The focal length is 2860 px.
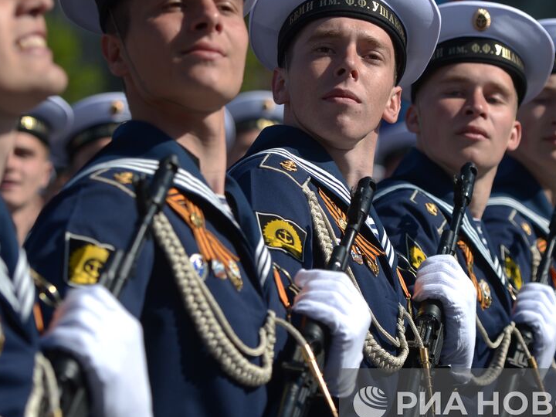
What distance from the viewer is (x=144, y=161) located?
6.27 metres

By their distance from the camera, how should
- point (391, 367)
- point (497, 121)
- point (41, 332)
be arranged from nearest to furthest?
1. point (41, 332)
2. point (391, 367)
3. point (497, 121)

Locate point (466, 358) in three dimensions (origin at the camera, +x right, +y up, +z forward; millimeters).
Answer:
(551, -440, 8386)

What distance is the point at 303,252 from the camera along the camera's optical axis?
742 cm

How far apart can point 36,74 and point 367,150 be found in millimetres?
3529

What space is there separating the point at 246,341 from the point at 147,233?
0.46 metres

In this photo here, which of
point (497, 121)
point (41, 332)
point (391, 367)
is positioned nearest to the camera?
point (41, 332)

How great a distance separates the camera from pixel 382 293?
25.4 ft

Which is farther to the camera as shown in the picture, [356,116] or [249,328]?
[356,116]

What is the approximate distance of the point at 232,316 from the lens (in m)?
6.08

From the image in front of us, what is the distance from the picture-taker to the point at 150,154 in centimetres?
632

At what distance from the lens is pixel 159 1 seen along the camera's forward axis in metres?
6.42

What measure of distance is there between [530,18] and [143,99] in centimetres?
345

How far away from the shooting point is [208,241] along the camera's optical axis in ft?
20.4

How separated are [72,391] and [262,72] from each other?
46895 millimetres

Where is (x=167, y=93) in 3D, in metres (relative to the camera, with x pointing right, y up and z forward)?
(-0.24, 0.25, 6.36)

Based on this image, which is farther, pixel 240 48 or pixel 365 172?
pixel 365 172

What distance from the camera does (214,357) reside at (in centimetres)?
593

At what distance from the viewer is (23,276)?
17.1 feet

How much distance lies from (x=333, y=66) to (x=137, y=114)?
1556mm

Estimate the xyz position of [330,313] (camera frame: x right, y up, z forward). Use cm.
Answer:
(12, -24, 644)

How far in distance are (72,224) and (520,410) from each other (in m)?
3.69
